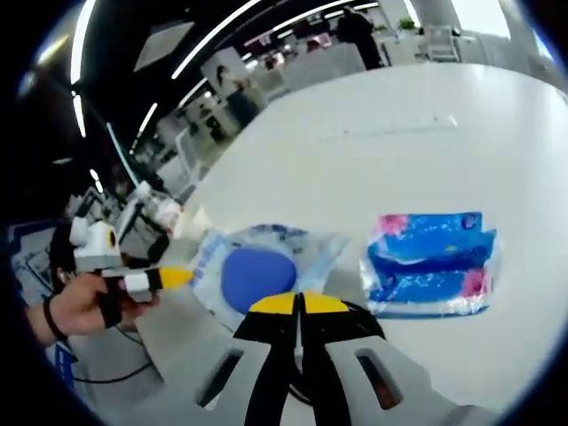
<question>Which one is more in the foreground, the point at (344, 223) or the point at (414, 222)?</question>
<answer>the point at (414, 222)</answer>
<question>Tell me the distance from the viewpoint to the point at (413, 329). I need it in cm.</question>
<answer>around 11.2 centimeters</answer>
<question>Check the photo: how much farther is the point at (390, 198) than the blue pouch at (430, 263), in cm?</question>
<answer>around 8.8 centimeters</answer>
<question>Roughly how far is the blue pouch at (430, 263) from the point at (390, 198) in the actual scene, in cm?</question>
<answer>around 10.6 centimeters</answer>
